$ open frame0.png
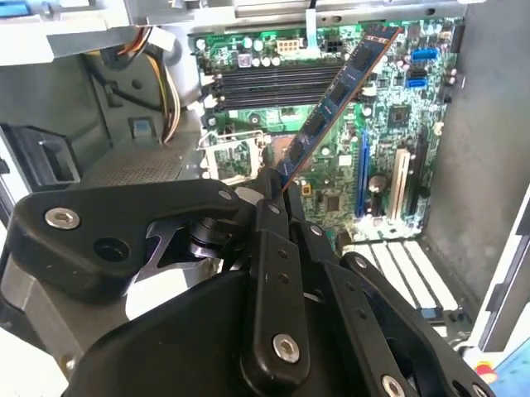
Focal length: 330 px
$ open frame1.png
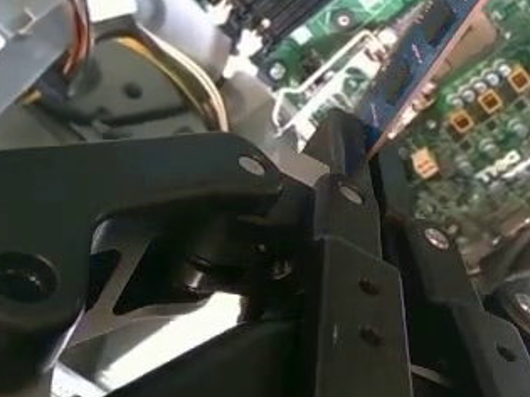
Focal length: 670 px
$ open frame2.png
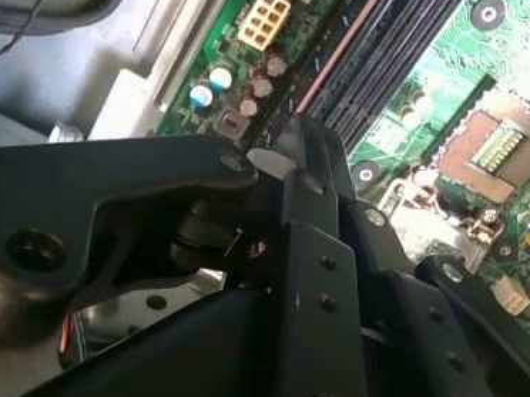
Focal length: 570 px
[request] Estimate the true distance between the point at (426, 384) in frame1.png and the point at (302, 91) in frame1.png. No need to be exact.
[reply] 0.26 m
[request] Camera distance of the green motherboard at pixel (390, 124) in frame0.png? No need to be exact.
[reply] 0.34 m
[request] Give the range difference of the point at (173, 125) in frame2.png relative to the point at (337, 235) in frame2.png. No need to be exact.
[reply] 0.11 m
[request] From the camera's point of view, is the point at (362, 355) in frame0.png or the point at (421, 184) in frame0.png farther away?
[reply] The point at (421, 184) in frame0.png
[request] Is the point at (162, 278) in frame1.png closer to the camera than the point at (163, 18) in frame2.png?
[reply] Yes
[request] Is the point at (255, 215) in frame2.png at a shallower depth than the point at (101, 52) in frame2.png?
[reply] Yes
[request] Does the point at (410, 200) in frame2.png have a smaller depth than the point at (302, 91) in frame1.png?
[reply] Yes
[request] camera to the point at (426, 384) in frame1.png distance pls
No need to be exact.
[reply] 0.09 m
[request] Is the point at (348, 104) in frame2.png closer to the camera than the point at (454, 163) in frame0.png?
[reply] Yes
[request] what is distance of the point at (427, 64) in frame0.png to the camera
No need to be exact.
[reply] 0.31 m
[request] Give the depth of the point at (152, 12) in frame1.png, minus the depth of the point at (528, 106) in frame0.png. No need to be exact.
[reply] 0.11 m
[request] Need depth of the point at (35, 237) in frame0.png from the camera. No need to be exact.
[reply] 0.06 m
